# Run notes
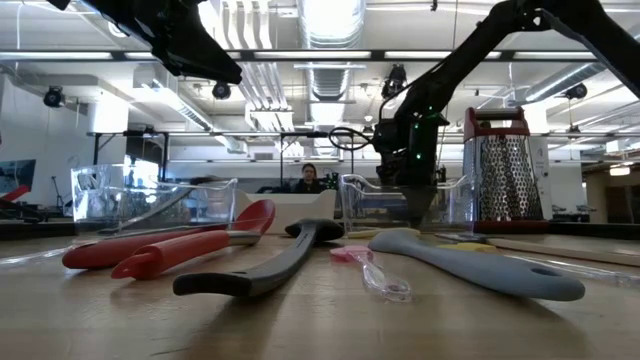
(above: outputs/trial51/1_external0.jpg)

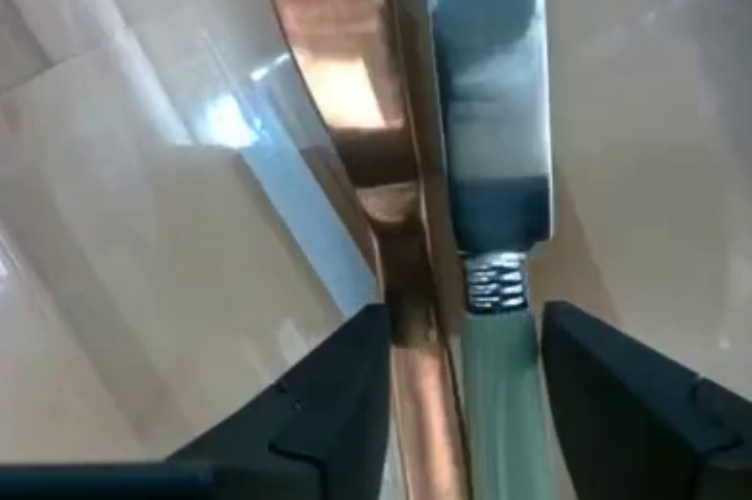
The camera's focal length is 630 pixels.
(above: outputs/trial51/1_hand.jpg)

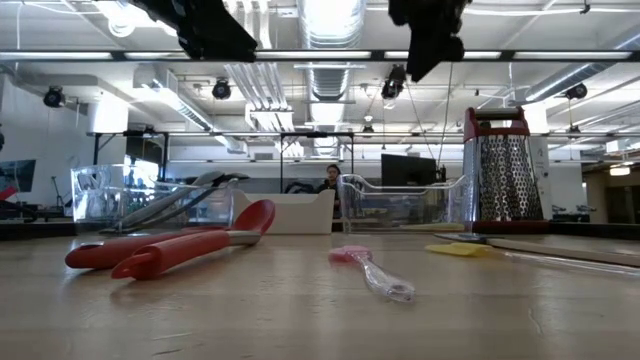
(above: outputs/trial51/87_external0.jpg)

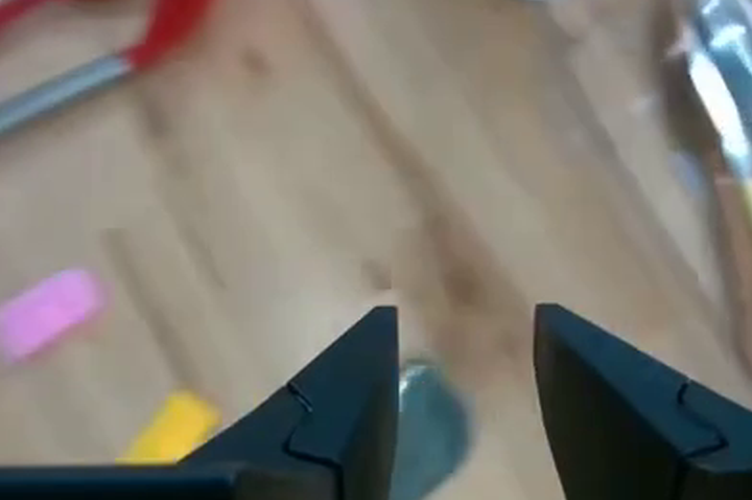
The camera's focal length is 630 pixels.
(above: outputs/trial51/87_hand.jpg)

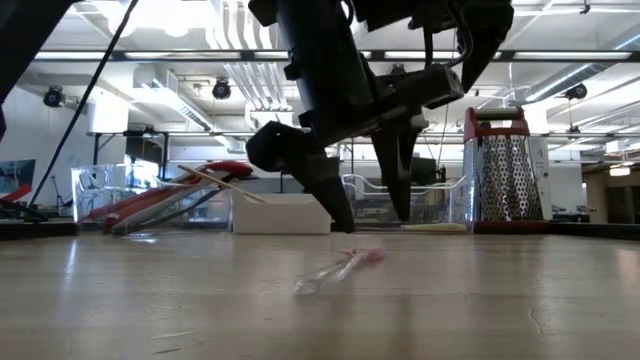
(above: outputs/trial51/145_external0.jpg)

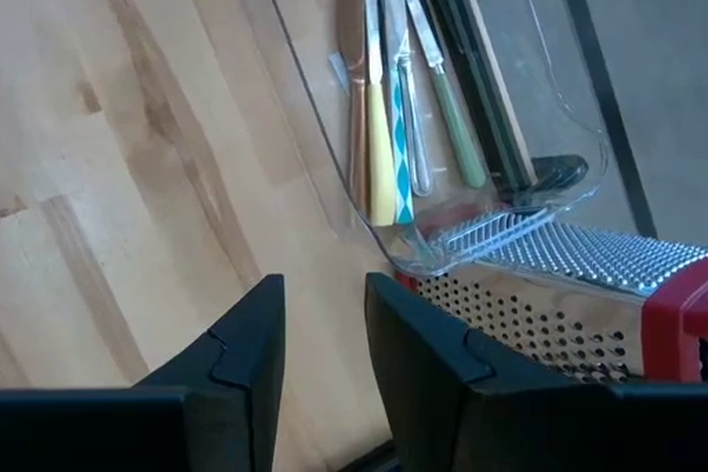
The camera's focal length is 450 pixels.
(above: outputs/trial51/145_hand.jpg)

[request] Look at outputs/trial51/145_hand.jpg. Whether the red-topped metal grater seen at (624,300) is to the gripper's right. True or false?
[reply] True.
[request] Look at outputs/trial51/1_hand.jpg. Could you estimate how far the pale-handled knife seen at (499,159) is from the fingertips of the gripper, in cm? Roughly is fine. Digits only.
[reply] 3
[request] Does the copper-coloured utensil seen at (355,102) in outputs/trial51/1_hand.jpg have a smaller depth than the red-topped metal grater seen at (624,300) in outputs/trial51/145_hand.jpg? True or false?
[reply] True.
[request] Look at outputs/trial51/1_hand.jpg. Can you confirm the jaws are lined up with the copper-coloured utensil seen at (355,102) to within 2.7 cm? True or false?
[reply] False.
